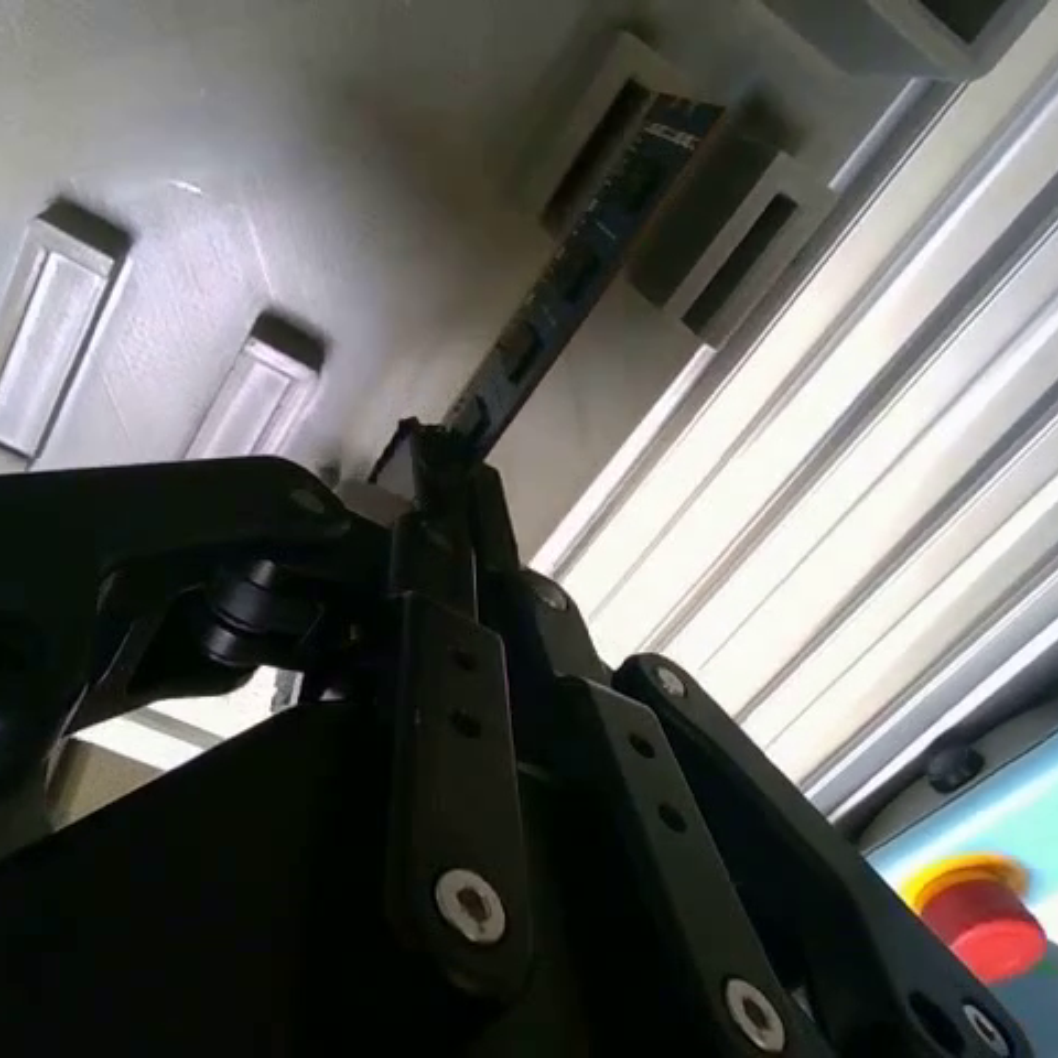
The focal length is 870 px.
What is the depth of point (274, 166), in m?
0.177
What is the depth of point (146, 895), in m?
0.062
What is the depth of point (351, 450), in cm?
20.9
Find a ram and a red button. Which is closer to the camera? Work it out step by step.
Ram: at (578, 245), depth ≈ 15.0 cm
Red button: at (986, 904), depth ≈ 24.3 cm
Depths: 15.0 < 24.3
Answer: ram
